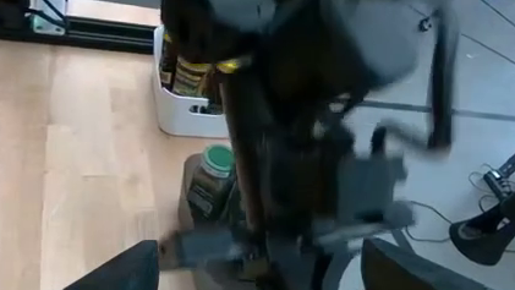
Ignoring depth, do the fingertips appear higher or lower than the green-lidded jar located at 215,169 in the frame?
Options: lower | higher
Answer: lower
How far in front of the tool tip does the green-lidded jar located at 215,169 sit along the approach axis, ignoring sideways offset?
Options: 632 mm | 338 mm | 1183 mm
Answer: 338 mm
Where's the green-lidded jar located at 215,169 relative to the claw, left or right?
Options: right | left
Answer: left
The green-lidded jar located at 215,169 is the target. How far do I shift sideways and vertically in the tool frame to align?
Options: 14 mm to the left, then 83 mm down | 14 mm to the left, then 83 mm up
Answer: 14 mm to the left, then 83 mm down
